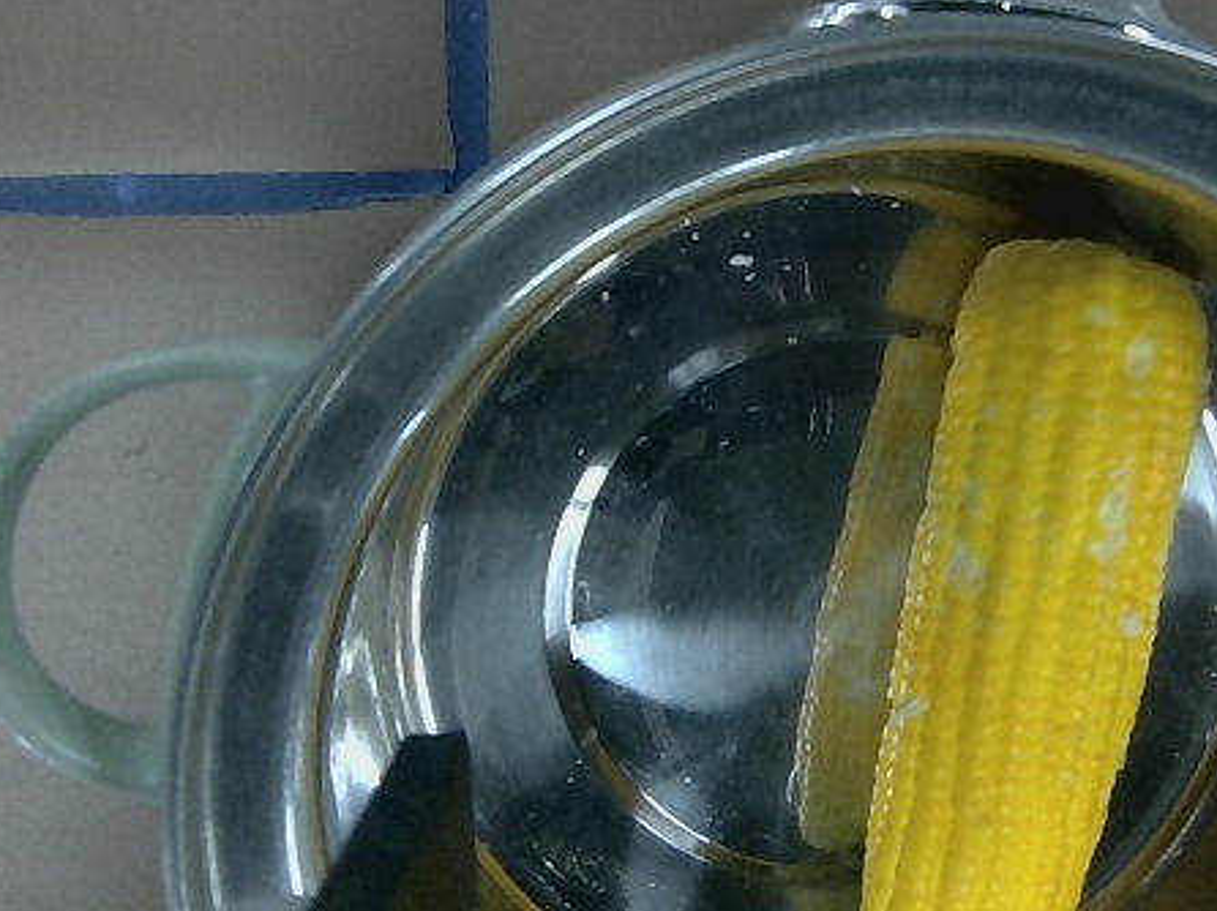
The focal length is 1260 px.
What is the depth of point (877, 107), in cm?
20.4
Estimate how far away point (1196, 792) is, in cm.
30.5
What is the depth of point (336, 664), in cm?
20.5
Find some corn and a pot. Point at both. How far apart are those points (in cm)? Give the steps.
Corn: at (1073, 396), depth ~ 24.7 cm
Pot: at (533, 511), depth ~ 28.2 cm
Difference across the image ~ 11.5 cm
Depth difference = 28.2 - 24.7 = 3.5 cm
Straight-line distance = sqrt(difference across the image**2 + depth difference**2) = sqrt(11.5**2 + 3.5**2) = 12.0 cm
